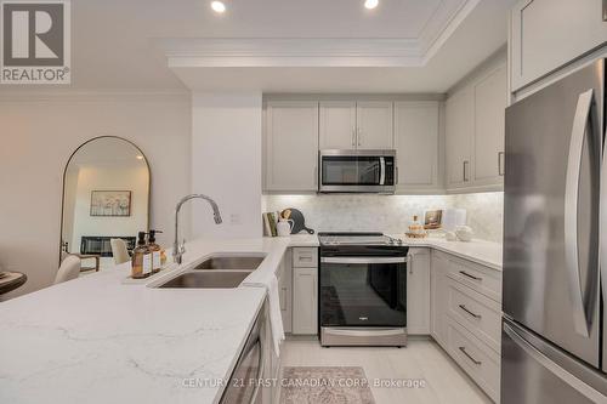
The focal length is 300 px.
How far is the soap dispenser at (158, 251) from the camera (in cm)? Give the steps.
Opposite edges: (152, 229), (158, 271)
True span ≈ 20.5 cm
Span in the image = √((158 - 152)² + (271 - 229)²) = 42 px
Distance = focal length · true span / span in the image = 300 · 20.5 / 42 = 146.4 cm
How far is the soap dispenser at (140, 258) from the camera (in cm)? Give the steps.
Opposite edges: (142, 231), (141, 278)
True span ≈ 20.5 cm
Span in the image = √((142 - 141)² + (278 - 231)²) = 47 px
Distance = focal length · true span / span in the image = 300 · 20.5 / 47 = 130.9 cm
